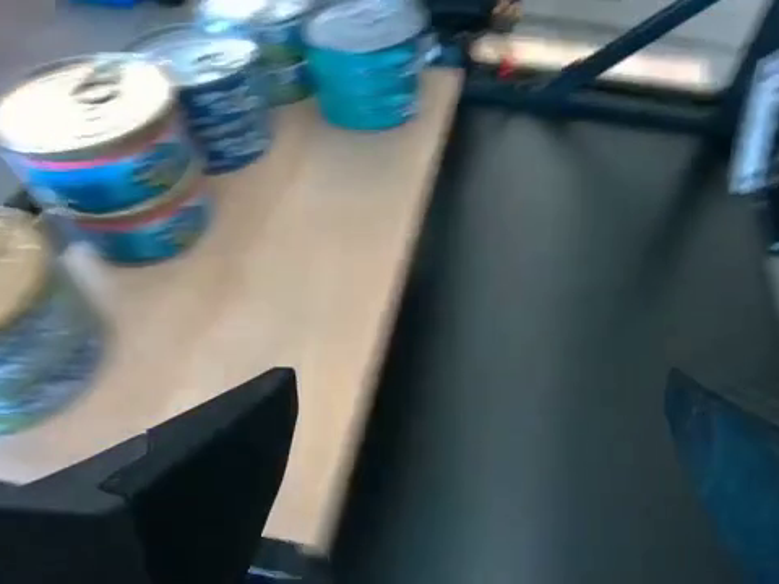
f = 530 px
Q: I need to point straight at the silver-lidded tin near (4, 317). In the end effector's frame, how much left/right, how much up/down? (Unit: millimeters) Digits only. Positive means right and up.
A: -180, -22
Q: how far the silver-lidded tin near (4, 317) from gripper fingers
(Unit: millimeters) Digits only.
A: 203
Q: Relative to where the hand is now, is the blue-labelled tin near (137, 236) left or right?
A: left
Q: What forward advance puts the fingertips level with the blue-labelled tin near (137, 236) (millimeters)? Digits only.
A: 187
